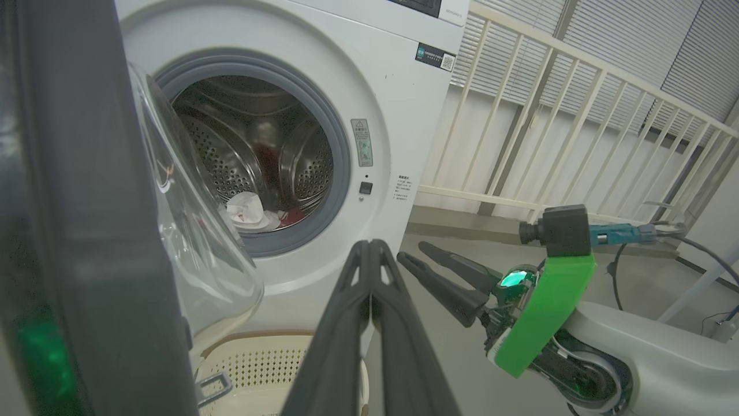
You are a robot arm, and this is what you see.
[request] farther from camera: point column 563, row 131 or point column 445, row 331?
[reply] Point column 563, row 131.
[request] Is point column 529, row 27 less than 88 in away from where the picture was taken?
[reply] Yep.
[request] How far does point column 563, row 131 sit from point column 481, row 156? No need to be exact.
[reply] 18 in.
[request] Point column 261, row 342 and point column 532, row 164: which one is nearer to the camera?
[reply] Point column 261, row 342.
